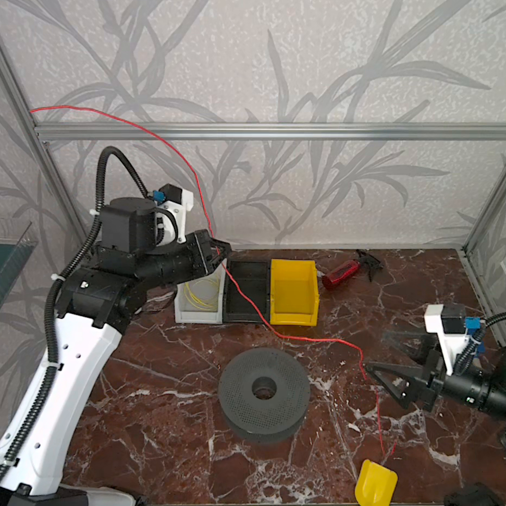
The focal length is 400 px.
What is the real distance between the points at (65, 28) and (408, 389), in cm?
93.1
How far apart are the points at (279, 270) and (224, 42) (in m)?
0.55
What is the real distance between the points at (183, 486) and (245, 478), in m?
0.13
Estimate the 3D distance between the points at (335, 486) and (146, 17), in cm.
101.6
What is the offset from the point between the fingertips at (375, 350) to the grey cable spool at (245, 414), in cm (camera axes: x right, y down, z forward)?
-20.8, 17.3, 22.2
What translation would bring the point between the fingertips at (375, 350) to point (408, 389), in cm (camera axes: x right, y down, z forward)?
2.8, 4.4, -6.2
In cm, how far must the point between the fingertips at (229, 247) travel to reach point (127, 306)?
24.4
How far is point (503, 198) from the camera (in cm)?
110.0
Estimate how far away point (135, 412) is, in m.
0.91
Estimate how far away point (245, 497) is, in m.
0.80
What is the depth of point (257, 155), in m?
1.04
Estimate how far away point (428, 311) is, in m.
0.53
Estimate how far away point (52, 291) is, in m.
0.47
